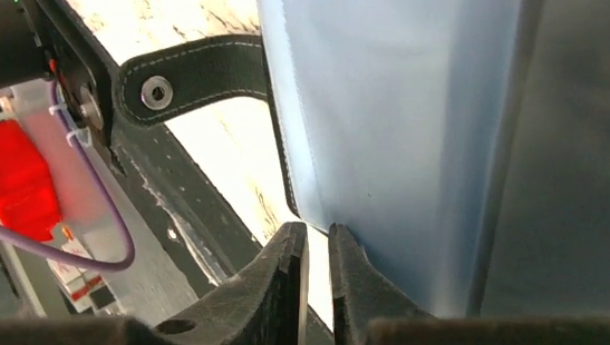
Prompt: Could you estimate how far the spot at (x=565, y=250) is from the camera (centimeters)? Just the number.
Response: 8.3

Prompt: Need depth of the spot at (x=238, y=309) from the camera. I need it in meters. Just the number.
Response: 0.083

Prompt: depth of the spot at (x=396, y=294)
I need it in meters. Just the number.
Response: 0.089

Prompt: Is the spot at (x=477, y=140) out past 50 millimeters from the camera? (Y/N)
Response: Y.

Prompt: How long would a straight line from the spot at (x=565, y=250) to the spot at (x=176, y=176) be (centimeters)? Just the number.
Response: 22.6

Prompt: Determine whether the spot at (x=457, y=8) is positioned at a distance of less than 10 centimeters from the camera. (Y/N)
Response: Y.

